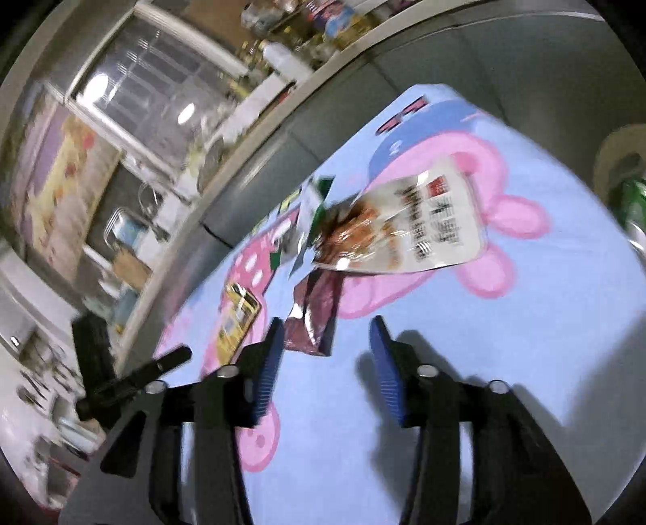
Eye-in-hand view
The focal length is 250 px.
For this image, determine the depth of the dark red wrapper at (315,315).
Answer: 182 mm.
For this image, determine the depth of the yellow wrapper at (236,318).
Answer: 301 mm.
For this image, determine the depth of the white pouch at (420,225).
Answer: 154 mm.
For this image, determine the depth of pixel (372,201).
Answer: 182 mm.
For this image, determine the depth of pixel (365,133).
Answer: 303 mm.
